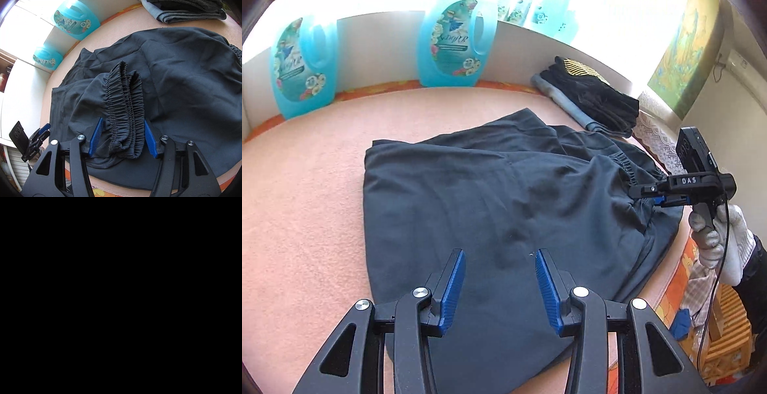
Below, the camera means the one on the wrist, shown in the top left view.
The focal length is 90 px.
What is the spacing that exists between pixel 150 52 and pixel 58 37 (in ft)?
1.753

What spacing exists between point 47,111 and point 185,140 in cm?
54.8

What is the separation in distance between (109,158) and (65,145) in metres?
0.075

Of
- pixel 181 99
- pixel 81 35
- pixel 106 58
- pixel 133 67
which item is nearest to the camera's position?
pixel 181 99

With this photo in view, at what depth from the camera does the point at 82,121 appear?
0.142 meters

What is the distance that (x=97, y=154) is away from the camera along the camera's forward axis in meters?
0.119

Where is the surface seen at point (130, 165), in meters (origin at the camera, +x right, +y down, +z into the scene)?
(0.013, 0.093, 0.102)

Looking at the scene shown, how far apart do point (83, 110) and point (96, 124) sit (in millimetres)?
51

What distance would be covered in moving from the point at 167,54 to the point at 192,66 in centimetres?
3.7

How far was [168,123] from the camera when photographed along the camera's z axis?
97 mm

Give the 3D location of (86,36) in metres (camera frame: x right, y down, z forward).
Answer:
(-0.151, -0.264, 0.332)

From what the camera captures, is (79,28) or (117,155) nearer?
(117,155)

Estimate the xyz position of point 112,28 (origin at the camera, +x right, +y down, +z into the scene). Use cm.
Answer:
(-2.9, -22.0, 24.3)

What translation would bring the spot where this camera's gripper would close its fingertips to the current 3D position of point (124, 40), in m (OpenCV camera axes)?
(0.005, -0.141, 0.020)

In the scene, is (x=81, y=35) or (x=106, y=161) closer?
(x=106, y=161)

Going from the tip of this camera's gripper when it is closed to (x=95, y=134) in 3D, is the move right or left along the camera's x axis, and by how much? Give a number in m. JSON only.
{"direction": "left", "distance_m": 0.026}

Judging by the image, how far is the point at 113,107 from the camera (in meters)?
0.109

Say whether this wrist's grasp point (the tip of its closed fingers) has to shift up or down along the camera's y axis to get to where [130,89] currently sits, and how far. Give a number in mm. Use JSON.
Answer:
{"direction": "up", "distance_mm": 46}

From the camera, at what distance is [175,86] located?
8.6 centimetres

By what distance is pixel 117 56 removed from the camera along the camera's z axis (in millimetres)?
151

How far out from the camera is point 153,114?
0.106m

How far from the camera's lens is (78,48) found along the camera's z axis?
340 millimetres

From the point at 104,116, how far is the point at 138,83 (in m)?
0.060

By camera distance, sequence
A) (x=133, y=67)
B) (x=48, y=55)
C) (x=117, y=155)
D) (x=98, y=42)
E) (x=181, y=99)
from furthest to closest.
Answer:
(x=48, y=55) > (x=98, y=42) > (x=133, y=67) > (x=117, y=155) > (x=181, y=99)

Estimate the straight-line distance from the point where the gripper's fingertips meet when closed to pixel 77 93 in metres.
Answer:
0.106

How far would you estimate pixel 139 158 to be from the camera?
100mm

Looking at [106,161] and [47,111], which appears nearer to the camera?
[106,161]
